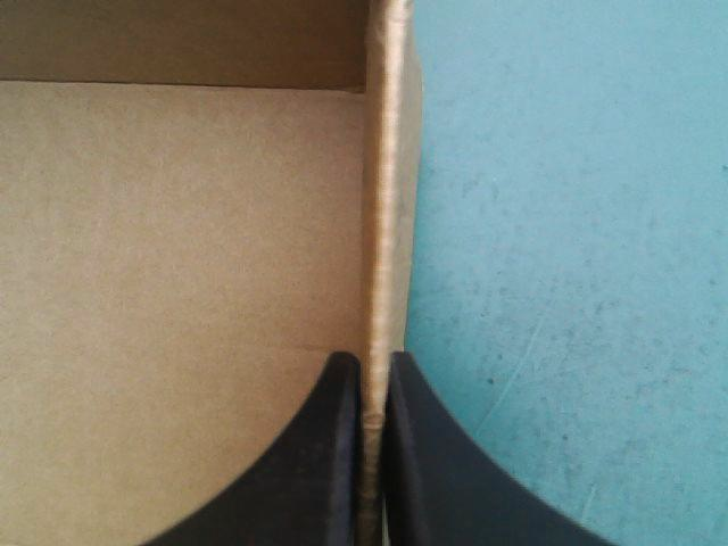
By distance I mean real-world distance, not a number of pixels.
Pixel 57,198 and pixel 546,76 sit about 0.191 metres from each other.
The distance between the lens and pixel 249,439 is 0.202 metres.
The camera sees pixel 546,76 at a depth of 0.216 metres.
